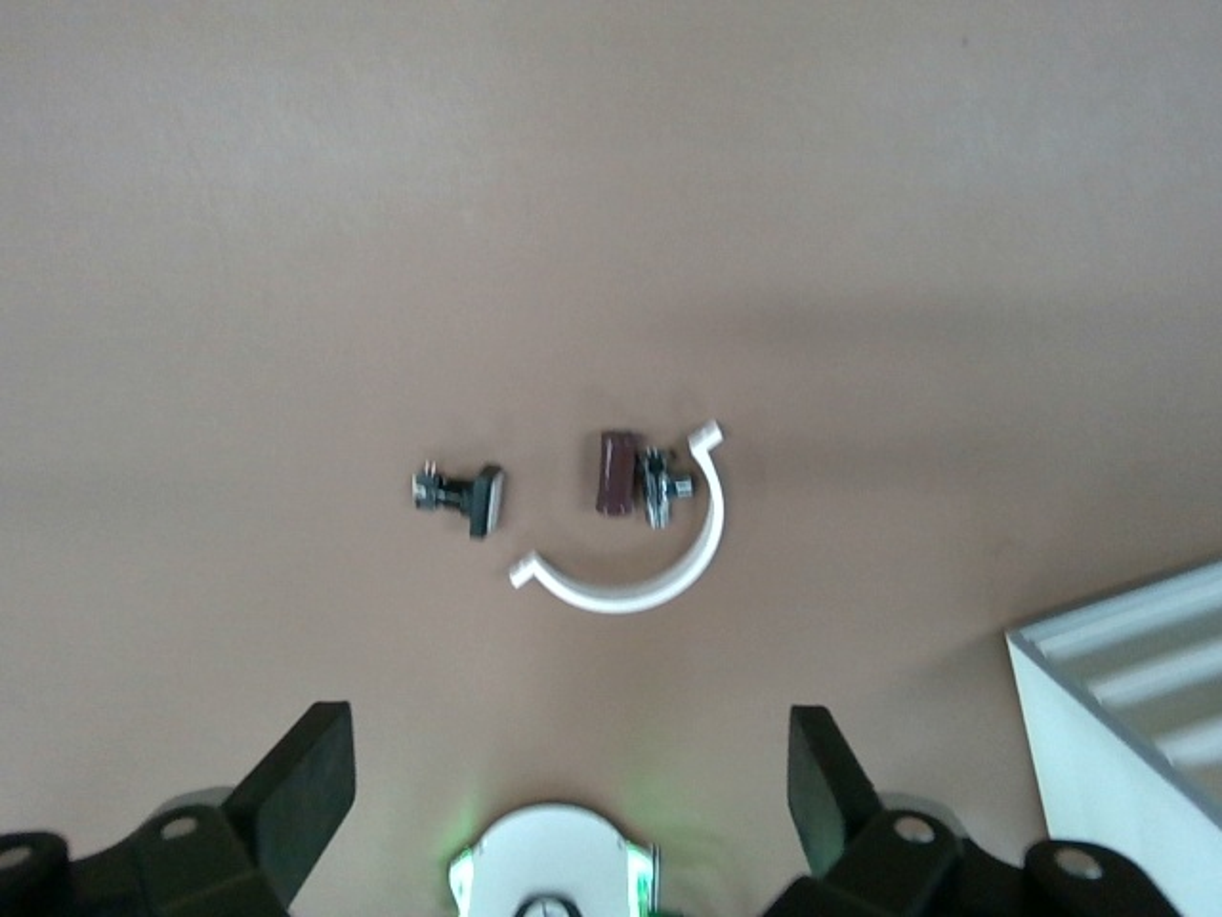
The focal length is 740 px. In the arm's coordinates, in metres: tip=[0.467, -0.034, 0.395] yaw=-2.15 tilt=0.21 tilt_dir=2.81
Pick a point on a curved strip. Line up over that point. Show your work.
Curved strip: pixel (608, 600)
Spot straight below the gripper: (573, 396)
Gap right in the image ≈ 0.020 m
Gap up in the image ≈ -0.162 m
Image right, in the arm's axes = (cos(yaw), sin(yaw)) = (cos(-2.15), sin(-2.15)) = (-0.547, -0.837)
Image up, in the arm's axes = (-sin(yaw), cos(yaw)) = (0.837, -0.547)
Move = gap right × image right + gap up × image up = 0.020 × (-0.547, -0.837) + (-0.162) × (0.837, -0.547) = (-0.147, 0.072) m
Target = tip + move = (0.467, -0.034) + (-0.147, 0.072) = (0.320, 0.038) m
Distance to move = √((-0.147)² + 0.072²) = 0.164 m
Lined up before the move (within 0.02 m)? 0.164 ≥ 0.02, so no
